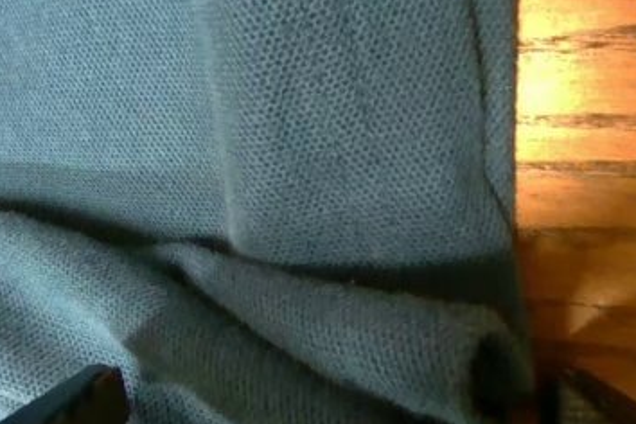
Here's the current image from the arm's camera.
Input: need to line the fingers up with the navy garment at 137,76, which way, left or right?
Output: left
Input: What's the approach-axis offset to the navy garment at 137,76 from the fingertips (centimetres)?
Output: 3.3
